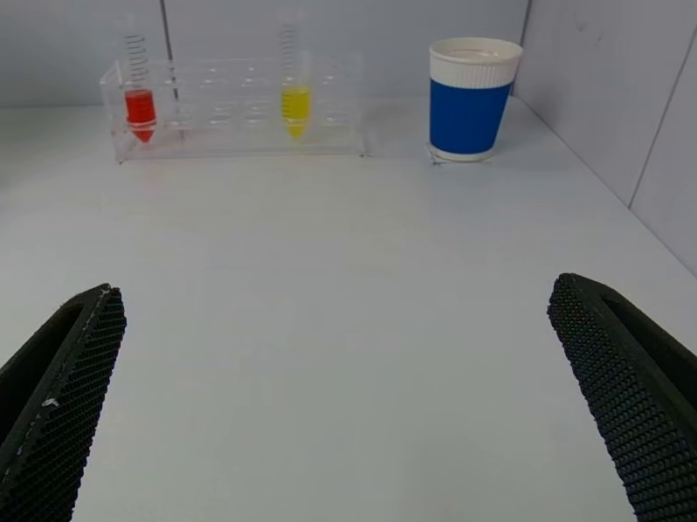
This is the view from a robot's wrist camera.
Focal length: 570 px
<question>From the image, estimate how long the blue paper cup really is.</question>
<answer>Roughly 11.1 centimetres at its longest.</answer>
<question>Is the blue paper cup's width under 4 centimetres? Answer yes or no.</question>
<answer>No.</answer>
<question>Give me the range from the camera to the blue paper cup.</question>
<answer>Close to 45.7 centimetres.</answer>
